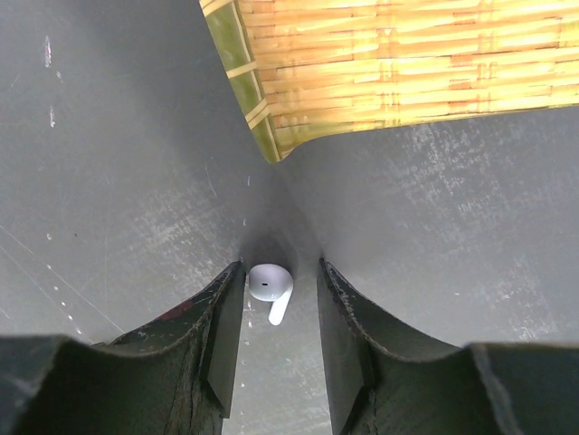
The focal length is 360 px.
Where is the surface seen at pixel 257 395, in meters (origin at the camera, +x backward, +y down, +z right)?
(-0.184, 0.091, -0.017)

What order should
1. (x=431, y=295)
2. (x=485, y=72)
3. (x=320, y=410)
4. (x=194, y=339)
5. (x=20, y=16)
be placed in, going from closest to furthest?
1. (x=194, y=339)
2. (x=485, y=72)
3. (x=20, y=16)
4. (x=431, y=295)
5. (x=320, y=410)

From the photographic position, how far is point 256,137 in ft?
0.325

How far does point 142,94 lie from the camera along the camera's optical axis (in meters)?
0.127

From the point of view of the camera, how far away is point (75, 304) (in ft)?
0.549

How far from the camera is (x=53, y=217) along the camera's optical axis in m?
0.149

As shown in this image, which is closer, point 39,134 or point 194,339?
point 194,339

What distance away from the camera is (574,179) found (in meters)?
0.129

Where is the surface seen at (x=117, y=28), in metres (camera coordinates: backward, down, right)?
(-0.118, -0.065, -0.058)

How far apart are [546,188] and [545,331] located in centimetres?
6.9

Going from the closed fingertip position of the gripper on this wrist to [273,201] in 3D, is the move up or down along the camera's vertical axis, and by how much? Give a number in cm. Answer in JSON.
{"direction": "up", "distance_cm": 2.8}

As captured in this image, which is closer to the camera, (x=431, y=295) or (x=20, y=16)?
(x=20, y=16)

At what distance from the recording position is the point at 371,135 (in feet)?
0.418

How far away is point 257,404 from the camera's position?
18.7 centimetres

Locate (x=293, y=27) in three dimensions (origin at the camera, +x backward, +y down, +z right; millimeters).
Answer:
(-91, -50, 1)

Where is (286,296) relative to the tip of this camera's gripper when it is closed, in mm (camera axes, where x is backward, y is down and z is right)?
(-4, 13, 2)

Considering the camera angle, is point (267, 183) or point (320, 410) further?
point (320, 410)

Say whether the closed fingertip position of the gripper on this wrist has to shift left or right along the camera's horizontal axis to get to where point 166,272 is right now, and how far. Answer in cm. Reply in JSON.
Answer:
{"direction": "left", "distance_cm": 5.0}

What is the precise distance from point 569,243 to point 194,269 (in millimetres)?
154

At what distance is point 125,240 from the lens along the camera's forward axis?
151mm

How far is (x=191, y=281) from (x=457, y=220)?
0.114m

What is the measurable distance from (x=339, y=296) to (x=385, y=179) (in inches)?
2.10

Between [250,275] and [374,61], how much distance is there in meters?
0.095

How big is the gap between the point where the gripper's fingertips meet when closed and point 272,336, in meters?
0.040

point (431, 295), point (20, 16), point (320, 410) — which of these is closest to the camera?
point (20, 16)

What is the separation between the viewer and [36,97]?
0.129 meters

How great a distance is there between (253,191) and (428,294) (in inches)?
3.43
